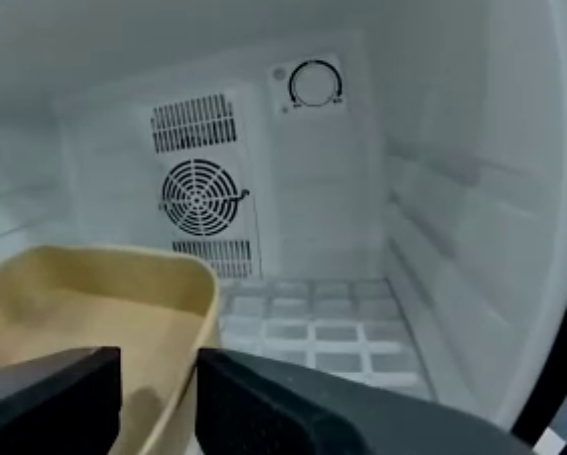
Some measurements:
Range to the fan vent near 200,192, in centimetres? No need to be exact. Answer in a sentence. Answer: The camera sees the fan vent near 200,192 at a depth of 29 centimetres.
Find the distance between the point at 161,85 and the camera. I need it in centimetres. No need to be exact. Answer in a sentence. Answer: The distance between the lens and the point at 161,85 is 27 centimetres.
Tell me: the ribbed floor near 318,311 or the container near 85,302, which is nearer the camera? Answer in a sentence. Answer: Comparing the ribbed floor near 318,311 and the container near 85,302, the smaller distance from the camera belongs to the container.
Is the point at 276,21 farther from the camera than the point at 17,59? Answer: Yes
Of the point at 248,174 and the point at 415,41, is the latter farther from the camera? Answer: No
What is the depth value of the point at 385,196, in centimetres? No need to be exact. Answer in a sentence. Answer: In camera coordinates, the point at 385,196 has a depth of 28 centimetres.
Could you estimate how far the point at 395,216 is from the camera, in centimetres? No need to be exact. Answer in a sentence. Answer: From where the picture was taken, the point at 395,216 is about 26 centimetres away.
